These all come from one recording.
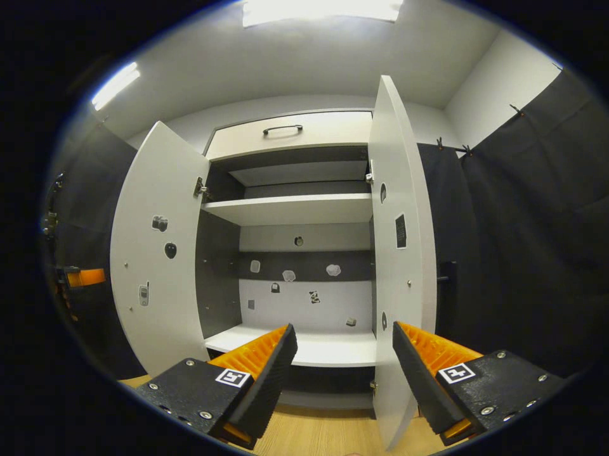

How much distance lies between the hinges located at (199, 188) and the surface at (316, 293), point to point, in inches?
24 in

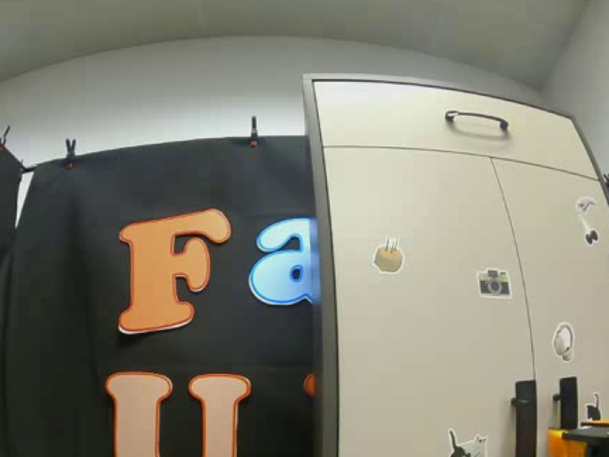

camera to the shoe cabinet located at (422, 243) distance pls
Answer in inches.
21 in

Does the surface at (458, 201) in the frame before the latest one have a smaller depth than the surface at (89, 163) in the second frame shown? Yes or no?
yes

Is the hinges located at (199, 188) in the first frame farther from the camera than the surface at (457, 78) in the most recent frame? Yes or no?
no

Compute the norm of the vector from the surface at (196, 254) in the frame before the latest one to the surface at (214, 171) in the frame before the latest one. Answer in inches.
13 in

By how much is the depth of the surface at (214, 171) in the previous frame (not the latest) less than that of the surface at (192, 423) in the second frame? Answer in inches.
10 in

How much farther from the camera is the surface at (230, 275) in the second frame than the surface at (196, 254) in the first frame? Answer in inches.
20 in

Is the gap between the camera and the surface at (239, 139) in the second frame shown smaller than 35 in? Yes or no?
no

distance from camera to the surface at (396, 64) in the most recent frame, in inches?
95 in

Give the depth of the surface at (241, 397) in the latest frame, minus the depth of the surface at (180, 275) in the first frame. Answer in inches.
17 in

